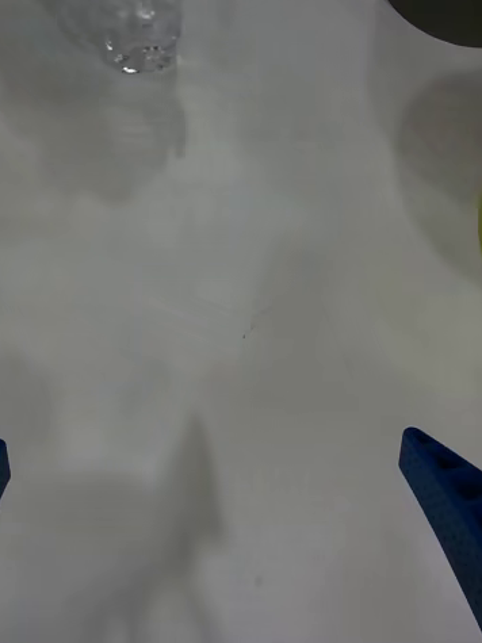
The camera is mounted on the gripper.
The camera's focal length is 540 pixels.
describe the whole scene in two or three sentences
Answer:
the view looks down at a whitish-grey surface with soft shadows across it. a clear, shiny object sits near the top left, and a dark curved edge and a sliver of yellow-green show at the right. blue gripper fingers poke in from the left and right sides, with nothing between them.
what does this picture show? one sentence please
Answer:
a pale, mostly empty surface seen from between two blue gripper fingers, with a clear shiny object and a dark round-edged thing partly in view at the top.
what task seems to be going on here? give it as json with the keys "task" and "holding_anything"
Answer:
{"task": "unclear, maybe getting ready to pick something up from a pale surface", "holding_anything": false}
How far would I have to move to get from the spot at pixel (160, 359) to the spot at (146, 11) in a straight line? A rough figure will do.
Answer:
About 10 inches.
